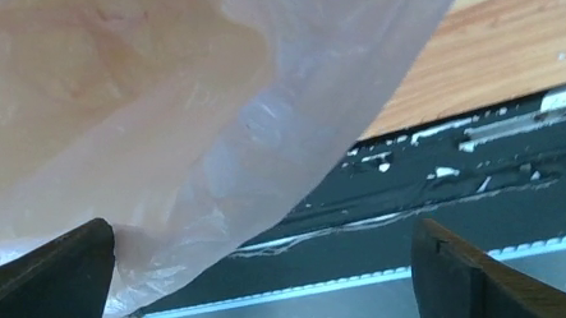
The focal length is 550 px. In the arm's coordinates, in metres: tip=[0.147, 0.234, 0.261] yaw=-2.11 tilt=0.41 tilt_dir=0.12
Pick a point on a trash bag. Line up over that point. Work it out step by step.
Trash bag: at (68, 42)
Spot straight below the gripper: (263, 232)
Error right in the image ≈ -0.144 m
Error up in the image ≈ 0.000 m
Image right, in the arm's axes = (cos(yaw), sin(yaw)) = (cos(-2.11), sin(-2.11)) = (-0.513, -0.858)
Image up, in the arm's axes = (-sin(yaw), cos(yaw)) = (0.858, -0.513)
Move = error right · image right + error up · image up = -0.144 · (-0.513, -0.858) + 0.000 · (0.858, -0.513) = (0.074, 0.124) m
Target = tip + move = (0.147, 0.234) + (0.074, 0.124) = (0.221, 0.358) m
Distance to move = √(0.074² + 0.124²) = 0.144 m
Lined up to begin with (within 0.02 m)? 0.144 ≥ 0.02, so no
